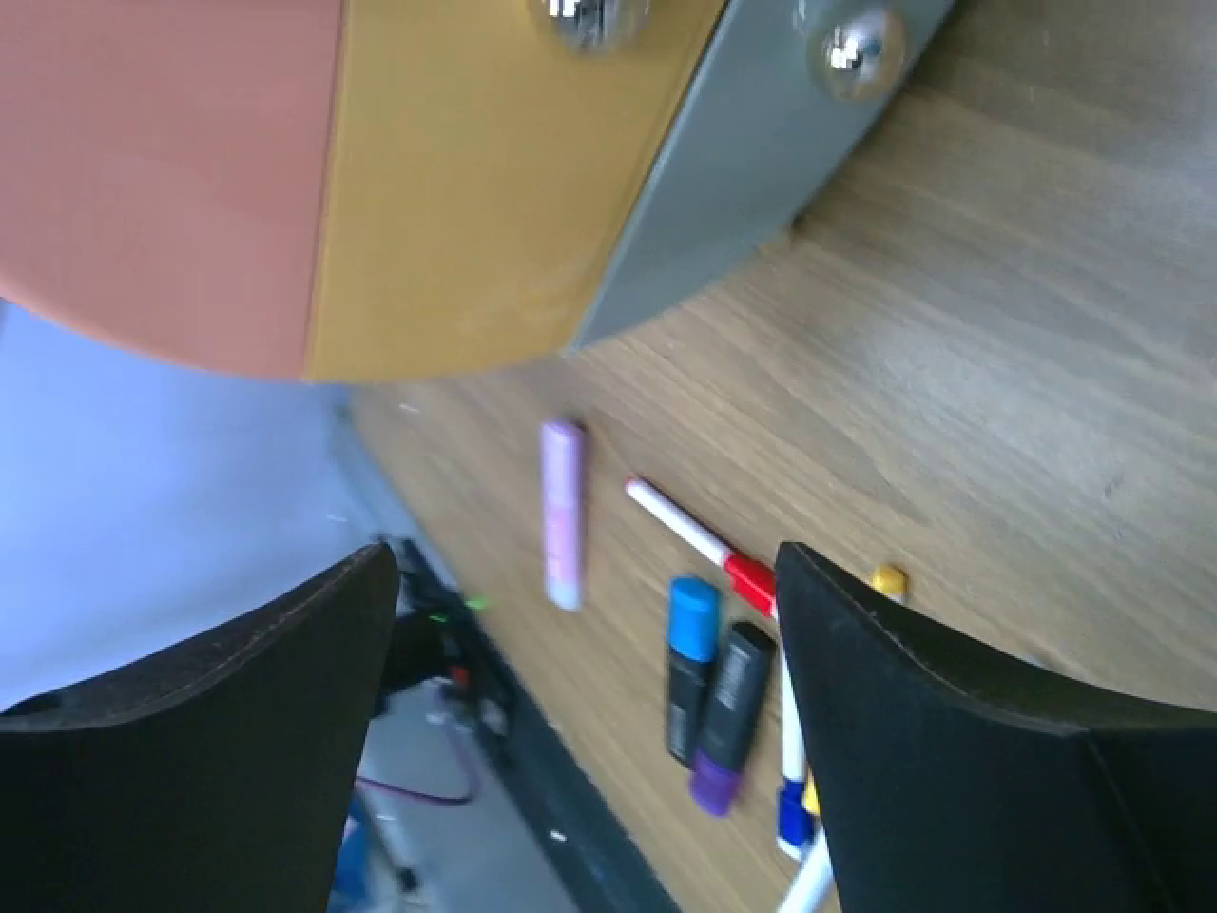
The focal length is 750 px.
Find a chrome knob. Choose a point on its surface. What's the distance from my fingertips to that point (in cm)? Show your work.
Where the fingertips would meet: at (583, 559), depth ≈ 14.9 cm
Chrome knob: at (860, 58), depth ≈ 17.3 cm
Forward = object depth - fingertip depth = 17.3 - 14.9 = 2.4 cm
Right of the fingertips ≈ 6.4 cm
Down from the fingertips ≈ -11.4 cm
Total distance = sqrt(forward^2 + right^2 + down^2) = sqrt(2.4^2 + 6.4^2 + (-11.4)^2) = 13.3 cm
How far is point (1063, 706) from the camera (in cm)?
6.6
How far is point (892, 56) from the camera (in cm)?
17.5
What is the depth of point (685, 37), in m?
0.15
